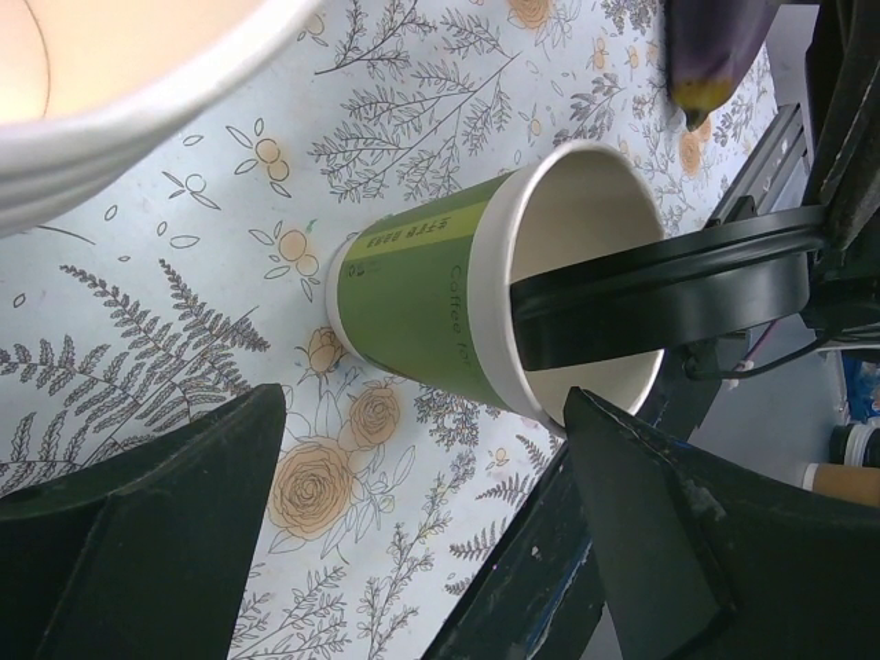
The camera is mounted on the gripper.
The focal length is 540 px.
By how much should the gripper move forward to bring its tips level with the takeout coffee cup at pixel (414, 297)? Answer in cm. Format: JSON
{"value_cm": 3.2}
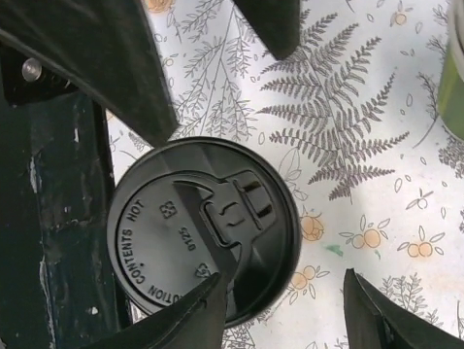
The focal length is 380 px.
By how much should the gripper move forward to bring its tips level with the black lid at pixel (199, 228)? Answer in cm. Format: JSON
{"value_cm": 2.6}
